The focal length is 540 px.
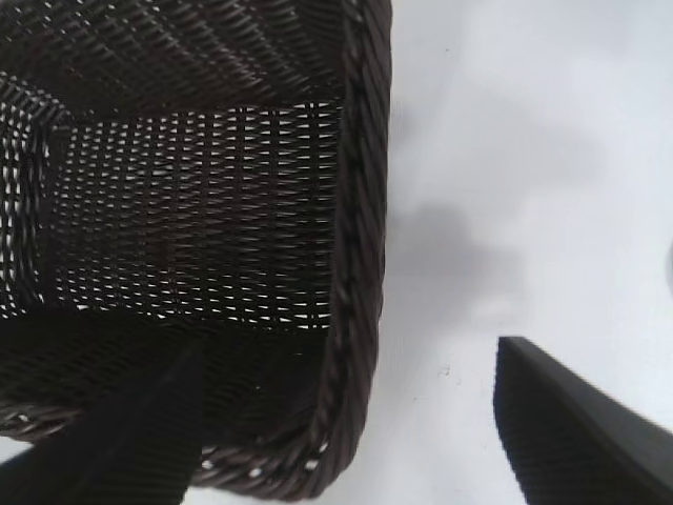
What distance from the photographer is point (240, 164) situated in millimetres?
339

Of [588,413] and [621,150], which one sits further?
[621,150]

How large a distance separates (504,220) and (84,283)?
10.40 inches

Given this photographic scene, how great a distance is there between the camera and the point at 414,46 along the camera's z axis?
1.116ft

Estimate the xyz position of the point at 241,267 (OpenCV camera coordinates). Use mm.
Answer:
(-59, 16, 323)

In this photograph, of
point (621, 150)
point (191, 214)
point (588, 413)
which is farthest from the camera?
point (191, 214)

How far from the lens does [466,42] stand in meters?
0.33

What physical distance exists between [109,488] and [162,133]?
319 millimetres

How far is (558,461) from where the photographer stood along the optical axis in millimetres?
92

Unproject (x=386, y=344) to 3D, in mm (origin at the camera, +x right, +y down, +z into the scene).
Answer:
(26, 58, 299)

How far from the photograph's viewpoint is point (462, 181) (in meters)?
0.31

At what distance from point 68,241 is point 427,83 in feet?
0.83

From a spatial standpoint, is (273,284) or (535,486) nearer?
(535,486)

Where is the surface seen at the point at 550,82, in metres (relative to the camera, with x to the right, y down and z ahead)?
(0.118, -0.089, 0.305)

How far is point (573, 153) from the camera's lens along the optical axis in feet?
0.95

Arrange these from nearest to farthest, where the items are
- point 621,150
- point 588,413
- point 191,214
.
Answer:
point 588,413 → point 621,150 → point 191,214

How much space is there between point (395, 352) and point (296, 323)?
0.189ft

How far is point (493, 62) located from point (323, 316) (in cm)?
17.9

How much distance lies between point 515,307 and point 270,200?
153 mm

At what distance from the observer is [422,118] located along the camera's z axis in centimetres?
32.6

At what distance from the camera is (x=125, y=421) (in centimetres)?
8.5

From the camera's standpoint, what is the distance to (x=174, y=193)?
350 mm

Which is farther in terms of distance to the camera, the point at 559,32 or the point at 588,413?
the point at 559,32
